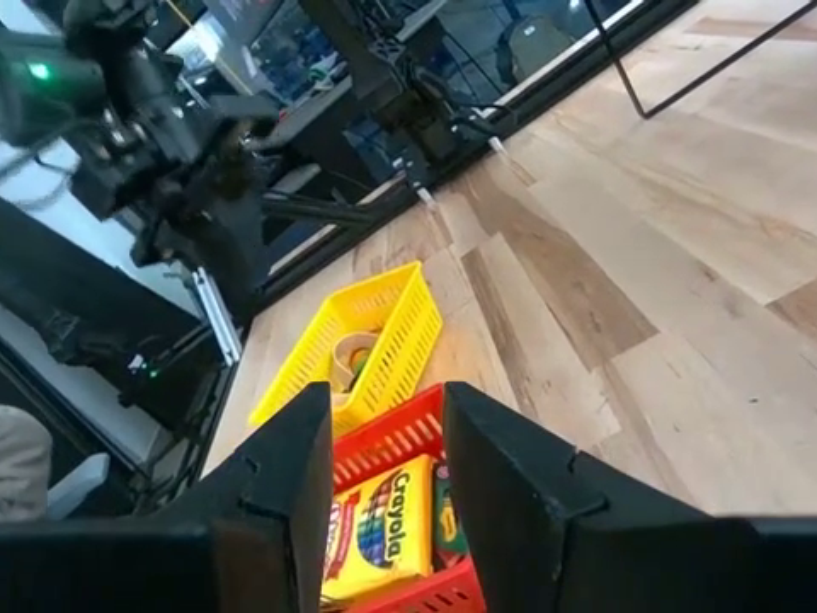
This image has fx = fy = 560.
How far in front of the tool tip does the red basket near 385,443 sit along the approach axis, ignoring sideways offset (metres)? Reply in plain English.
Projected onto the approach axis, the distance from the fingertips to the red basket near 385,443 comes to 0.170 m.
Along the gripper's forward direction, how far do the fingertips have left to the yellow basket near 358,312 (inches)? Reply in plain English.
The fingertips would draw level with the yellow basket near 358,312 after a forward move of 14.5 in.
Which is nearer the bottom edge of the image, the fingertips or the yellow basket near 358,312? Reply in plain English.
The fingertips are closer to the bottom edge than the yellow basket near 358,312.
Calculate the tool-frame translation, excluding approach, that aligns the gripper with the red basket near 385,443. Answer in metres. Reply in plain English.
The in-plane displacement from the gripper axis to the red basket near 385,443 amounts to 0.011 m right and 0.124 m down.
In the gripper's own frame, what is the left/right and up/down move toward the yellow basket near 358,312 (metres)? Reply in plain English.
To line the gripper up with the yellow basket near 358,312 in its own frame, it should move 0.001 m left and 0.121 m down.
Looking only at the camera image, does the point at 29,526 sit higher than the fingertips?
No.
